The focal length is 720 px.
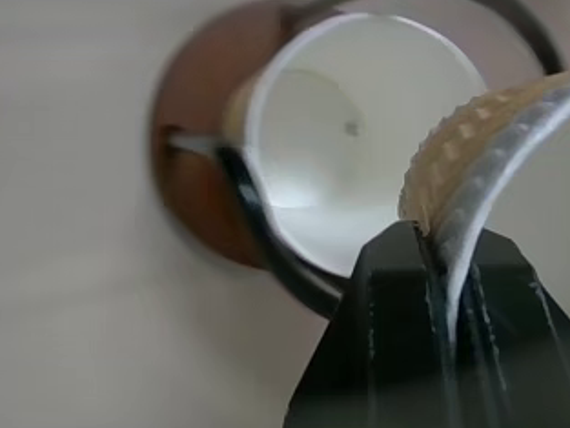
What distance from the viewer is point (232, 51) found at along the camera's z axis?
0.267 m

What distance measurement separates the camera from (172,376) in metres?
0.282

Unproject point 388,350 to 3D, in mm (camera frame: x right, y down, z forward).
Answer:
(10, 12, 66)

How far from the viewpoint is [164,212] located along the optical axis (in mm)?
273

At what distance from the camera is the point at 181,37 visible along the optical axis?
10.50 inches

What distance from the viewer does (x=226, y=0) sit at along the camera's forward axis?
0.270 m

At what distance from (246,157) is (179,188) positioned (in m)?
0.100

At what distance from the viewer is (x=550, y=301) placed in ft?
0.231

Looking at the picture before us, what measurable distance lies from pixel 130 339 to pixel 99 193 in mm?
55

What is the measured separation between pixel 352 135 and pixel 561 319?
0.721 feet

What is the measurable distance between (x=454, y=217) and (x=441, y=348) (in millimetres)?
19

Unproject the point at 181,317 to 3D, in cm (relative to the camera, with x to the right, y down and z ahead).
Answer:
(-3.9, 3.9, 28.0)

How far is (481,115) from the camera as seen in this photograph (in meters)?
0.097

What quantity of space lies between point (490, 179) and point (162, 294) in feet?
0.701

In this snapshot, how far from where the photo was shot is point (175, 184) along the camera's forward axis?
26.7 centimetres

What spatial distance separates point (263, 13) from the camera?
10.57 inches

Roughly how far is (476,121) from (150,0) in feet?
0.633

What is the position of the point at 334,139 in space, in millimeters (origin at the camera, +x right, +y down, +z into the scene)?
(20, -30, 283)
